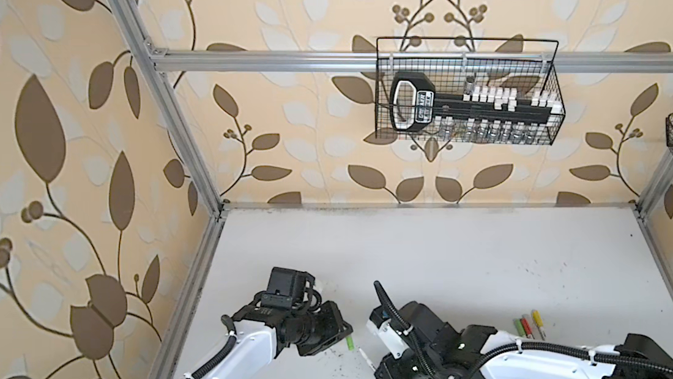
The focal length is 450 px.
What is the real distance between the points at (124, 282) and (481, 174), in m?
0.86
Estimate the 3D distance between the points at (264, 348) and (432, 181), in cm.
73.8
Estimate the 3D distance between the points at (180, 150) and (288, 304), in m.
0.65
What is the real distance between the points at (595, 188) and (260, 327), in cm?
98.6
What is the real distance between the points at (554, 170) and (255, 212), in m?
0.82
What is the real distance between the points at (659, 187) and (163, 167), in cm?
125.0
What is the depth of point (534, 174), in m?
1.20
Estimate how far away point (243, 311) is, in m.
0.66
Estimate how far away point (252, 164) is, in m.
1.19
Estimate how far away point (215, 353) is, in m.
0.55
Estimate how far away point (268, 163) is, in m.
1.19
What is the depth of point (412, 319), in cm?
66.1
